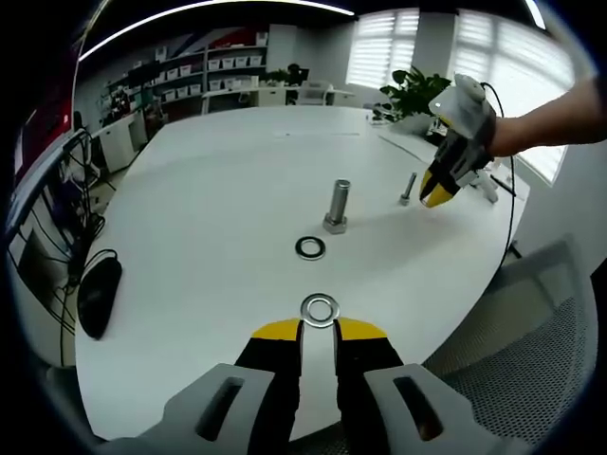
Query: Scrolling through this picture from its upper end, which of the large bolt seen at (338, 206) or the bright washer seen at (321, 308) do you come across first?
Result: the large bolt
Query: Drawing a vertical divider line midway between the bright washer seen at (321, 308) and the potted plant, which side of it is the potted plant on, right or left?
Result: right
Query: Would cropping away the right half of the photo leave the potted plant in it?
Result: no
